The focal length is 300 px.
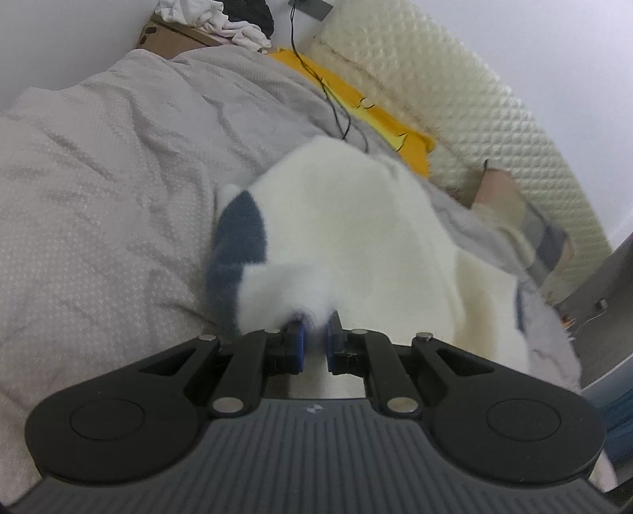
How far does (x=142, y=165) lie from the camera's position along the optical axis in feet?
0.668

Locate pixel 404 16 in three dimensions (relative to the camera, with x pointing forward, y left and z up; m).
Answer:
(0.797, -0.331, 0.856)

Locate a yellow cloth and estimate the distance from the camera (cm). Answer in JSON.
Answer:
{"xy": [367, 103], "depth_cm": 87.2}

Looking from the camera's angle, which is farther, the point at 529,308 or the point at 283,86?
the point at 529,308

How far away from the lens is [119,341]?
12.3 cm

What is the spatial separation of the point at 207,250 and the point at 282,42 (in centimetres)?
118.2

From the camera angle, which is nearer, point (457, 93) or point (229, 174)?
point (229, 174)

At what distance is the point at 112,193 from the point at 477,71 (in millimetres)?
1188

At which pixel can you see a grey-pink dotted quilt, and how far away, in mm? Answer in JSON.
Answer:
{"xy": [99, 189], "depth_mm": 162}

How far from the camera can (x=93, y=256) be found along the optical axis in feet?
0.449

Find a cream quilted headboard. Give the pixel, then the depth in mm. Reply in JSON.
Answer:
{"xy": [454, 79], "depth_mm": 873}

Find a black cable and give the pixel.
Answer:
(328, 94)

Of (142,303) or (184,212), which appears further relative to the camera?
(184,212)

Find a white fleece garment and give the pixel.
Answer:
[348,221]

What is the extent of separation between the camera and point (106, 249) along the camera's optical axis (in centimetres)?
14.5

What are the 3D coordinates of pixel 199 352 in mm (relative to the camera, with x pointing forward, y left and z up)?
(82, 35, -32)

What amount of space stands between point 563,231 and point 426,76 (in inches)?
35.45

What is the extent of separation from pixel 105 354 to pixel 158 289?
5.2cm

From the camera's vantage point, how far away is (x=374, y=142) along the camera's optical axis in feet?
2.101

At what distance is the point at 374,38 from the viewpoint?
2.818 feet

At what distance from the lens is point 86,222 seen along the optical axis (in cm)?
14.3

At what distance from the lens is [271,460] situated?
0.141 ft
